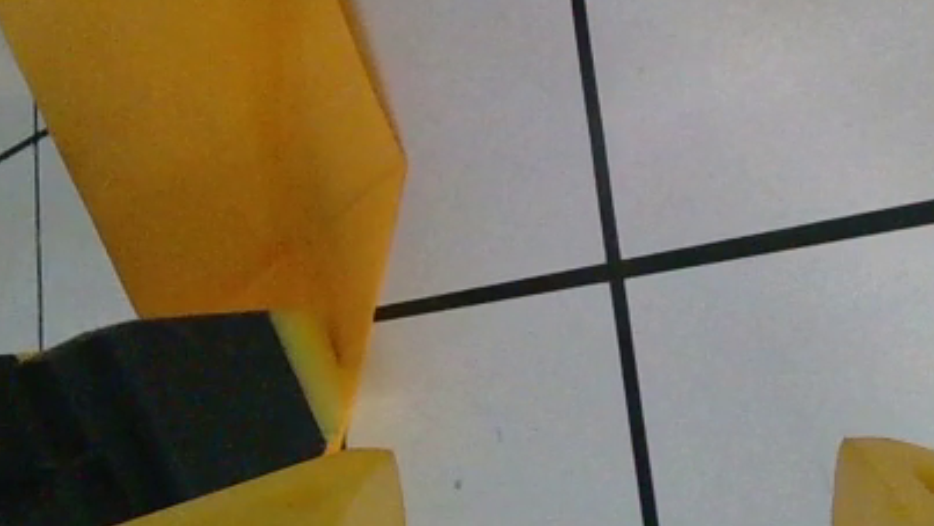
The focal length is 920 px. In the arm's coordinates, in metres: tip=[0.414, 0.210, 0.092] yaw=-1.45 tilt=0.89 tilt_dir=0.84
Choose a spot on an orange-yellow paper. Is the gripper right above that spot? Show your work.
Orange-yellow paper: at (193, 66)
Spot straight below the gripper: (905, 413)
Offset right in the image ≈ -0.199 m
Offset up in the image ≈ 0.091 m
Image right, in the arm's axes = (cos(yaw), sin(yaw)) = (cos(-1.45), sin(-1.45)) = (0.121, -0.993)
Image up, in the arm's axes = (-sin(yaw), cos(yaw)) = (0.993, 0.121)
Move = offset right × image right + offset up × image up = -0.199 × (0.121, -0.993) + 0.091 × (0.993, 0.121) = (0.066, 0.209) m
Target = tip + move = (0.414, 0.210) + (0.066, 0.209) = (0.480, 0.419) m
Distance to move = √(0.066² + 0.209²) = 0.219 m
Lined up (within 0.02 m)? 0.219 ≥ 0.02, so no
